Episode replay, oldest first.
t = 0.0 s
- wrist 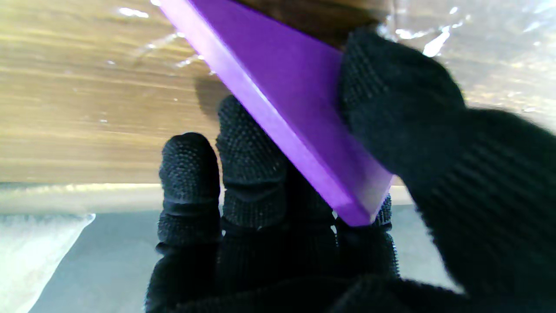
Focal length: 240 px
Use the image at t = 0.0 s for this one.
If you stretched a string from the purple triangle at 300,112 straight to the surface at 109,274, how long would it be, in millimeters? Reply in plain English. It's about 335 mm.
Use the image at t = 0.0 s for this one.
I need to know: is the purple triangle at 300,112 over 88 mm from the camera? no
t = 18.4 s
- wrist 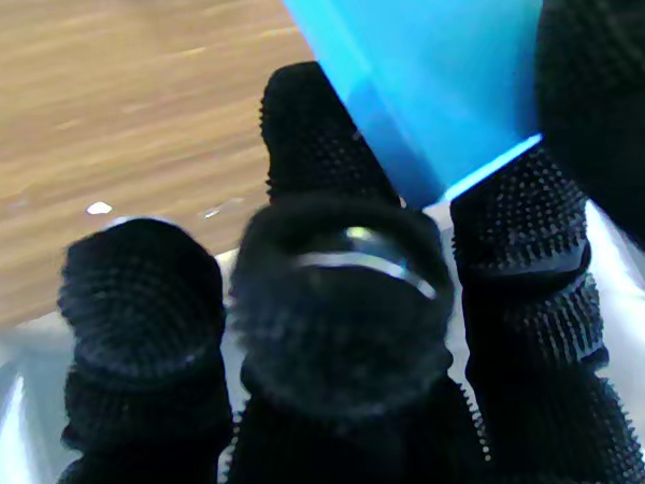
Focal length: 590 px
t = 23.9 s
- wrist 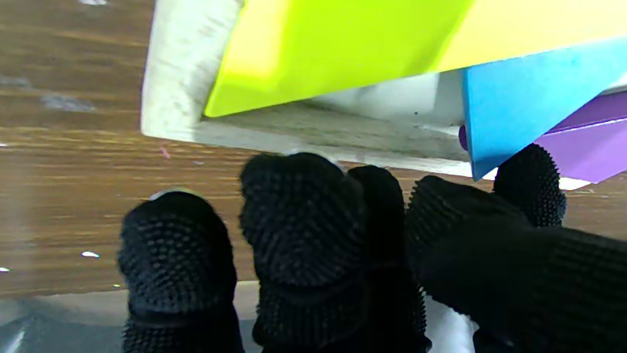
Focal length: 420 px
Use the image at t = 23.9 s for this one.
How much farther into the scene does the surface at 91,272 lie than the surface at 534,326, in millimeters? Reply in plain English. About 187 mm further away.
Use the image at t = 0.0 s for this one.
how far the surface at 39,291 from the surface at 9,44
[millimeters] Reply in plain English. About 333 mm, straight-line.
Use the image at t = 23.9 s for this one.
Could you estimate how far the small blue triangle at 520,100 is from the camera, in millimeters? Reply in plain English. It's about 93 mm away.
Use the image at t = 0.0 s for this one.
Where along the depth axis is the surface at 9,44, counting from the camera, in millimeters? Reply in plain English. I'd say 61 mm.
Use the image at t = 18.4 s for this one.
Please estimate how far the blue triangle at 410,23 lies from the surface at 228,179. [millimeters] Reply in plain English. roughly 146 mm
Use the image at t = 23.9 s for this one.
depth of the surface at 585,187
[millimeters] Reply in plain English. The surface at 585,187 sits about 193 mm away.
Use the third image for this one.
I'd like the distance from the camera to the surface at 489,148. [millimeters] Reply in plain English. Roughly 109 mm from the viewpoint.
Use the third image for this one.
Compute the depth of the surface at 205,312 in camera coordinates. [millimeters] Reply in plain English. Close to 93 mm.
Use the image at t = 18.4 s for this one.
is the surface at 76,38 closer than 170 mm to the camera yes
